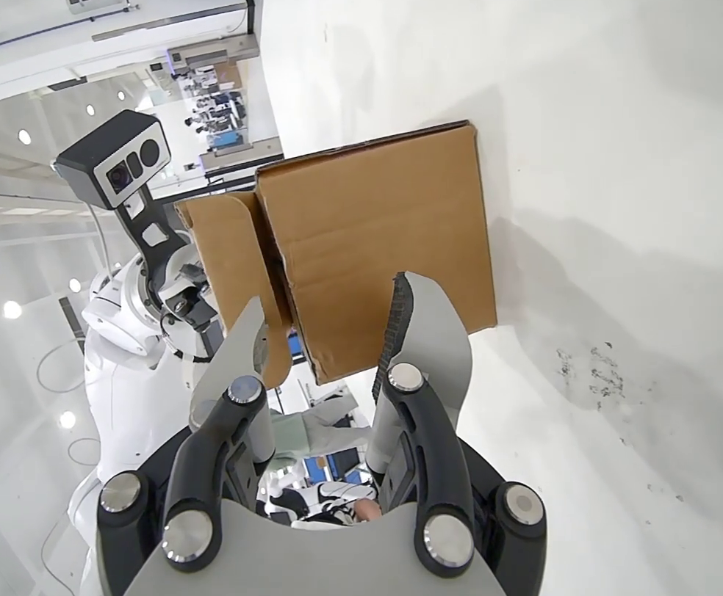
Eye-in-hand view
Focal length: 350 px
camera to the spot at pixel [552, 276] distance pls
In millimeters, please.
118 millimeters
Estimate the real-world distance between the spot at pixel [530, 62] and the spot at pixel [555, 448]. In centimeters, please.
13.4 centimeters
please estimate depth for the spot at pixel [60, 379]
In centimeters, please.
412.7 centimeters
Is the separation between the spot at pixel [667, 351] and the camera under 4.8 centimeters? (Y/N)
N
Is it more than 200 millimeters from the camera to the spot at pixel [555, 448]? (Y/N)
N
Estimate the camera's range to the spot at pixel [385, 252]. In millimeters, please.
133 millimeters
